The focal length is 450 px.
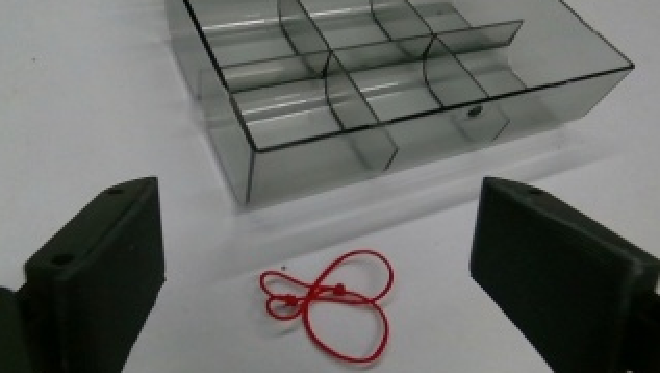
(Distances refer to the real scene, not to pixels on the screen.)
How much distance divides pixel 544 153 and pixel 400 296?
0.118 metres

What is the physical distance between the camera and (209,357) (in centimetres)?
14.6

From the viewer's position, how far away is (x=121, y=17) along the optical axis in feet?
0.764

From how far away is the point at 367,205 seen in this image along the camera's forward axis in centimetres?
19.6

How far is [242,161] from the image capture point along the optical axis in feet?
0.510

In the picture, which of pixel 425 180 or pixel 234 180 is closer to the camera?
pixel 234 180

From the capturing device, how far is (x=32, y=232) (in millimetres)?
157

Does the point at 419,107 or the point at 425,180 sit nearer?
the point at 425,180

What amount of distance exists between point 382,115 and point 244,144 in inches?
3.80

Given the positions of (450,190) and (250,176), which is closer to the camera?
(250,176)

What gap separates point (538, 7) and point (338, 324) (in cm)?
19.4

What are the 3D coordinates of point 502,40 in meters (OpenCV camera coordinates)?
(0.095, -0.081, 0.262)

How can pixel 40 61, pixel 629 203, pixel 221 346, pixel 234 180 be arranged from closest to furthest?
pixel 221 346
pixel 234 180
pixel 40 61
pixel 629 203

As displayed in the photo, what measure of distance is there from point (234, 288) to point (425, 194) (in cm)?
9.5

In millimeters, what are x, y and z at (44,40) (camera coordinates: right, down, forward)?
(-140, -72, 212)

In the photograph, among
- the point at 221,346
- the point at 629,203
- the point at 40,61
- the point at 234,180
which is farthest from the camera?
the point at 629,203

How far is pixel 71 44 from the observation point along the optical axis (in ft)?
0.703

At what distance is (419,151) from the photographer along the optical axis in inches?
7.67

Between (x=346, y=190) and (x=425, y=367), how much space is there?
0.077 meters

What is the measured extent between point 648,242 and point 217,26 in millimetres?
235

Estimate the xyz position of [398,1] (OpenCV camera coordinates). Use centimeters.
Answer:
(3.6, -9.9, 24.8)

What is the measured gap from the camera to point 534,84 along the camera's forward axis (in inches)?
10.20

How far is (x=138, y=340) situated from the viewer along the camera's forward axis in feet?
0.471
